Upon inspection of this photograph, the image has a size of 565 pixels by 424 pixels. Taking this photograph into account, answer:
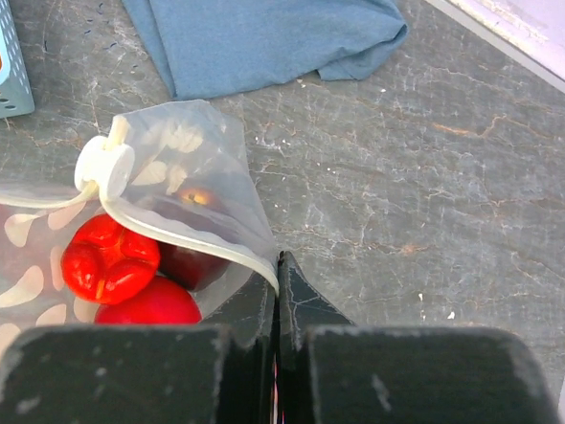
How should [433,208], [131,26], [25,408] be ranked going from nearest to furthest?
[25,408] < [131,26] < [433,208]

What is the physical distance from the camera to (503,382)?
0.102 ft

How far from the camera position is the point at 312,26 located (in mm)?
418

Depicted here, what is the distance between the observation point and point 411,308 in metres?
0.431

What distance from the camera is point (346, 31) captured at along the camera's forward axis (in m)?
0.413

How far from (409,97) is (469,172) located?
126mm

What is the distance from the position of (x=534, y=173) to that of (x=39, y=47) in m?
0.618

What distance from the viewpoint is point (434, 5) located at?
1.680ft

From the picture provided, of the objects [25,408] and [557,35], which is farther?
[557,35]

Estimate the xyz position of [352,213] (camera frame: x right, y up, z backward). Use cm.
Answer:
(8.1, -0.2, -43.0)

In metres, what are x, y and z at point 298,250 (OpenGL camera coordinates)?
(0.017, -0.042, -0.407)

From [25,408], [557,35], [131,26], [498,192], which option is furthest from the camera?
[557,35]

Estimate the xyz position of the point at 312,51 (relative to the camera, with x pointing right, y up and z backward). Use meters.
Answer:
(0.034, 0.180, -0.418)

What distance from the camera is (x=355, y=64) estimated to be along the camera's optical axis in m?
0.439

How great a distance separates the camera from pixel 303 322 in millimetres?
81

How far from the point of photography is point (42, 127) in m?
0.359

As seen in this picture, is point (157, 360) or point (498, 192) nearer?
point (157, 360)

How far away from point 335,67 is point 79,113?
0.282m

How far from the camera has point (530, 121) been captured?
1.722 ft

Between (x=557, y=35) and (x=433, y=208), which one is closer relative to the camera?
(x=433, y=208)

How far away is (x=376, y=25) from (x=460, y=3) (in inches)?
8.10

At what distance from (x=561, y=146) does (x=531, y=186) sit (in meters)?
0.089

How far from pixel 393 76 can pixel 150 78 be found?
0.293m
